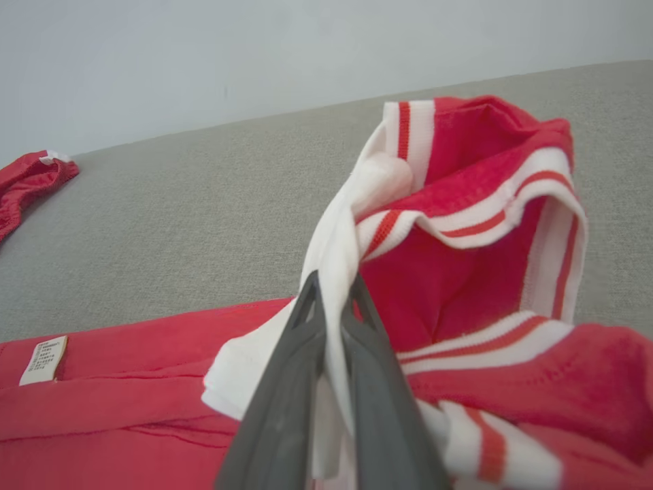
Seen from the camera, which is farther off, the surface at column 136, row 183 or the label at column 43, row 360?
surface at column 136, row 183
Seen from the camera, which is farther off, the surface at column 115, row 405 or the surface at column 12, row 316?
surface at column 12, row 316
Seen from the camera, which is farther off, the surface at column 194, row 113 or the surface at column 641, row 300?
surface at column 194, row 113
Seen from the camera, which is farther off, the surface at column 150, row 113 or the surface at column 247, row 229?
surface at column 150, row 113
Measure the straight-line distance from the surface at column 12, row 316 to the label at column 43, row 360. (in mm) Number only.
98
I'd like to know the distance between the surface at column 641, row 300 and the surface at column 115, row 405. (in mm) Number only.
266
